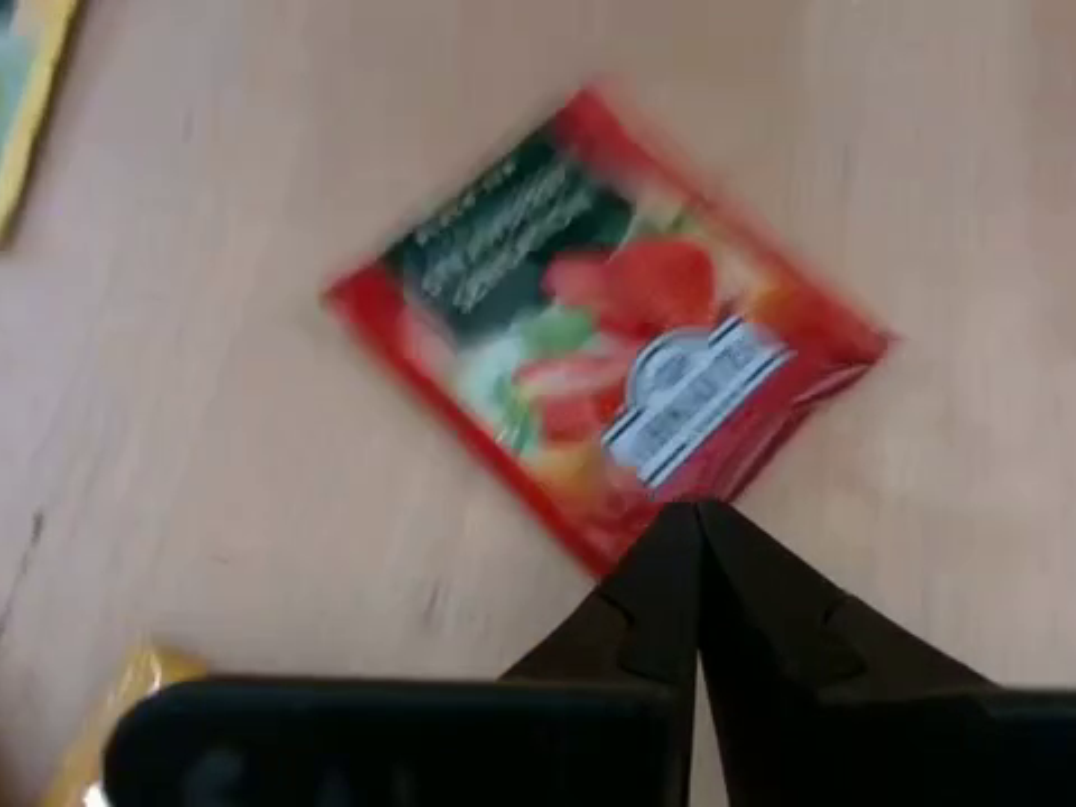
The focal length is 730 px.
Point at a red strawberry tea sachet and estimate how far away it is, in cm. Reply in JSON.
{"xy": [604, 326], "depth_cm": 12.8}
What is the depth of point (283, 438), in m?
0.120
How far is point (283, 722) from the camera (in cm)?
3.6
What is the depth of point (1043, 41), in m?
0.157
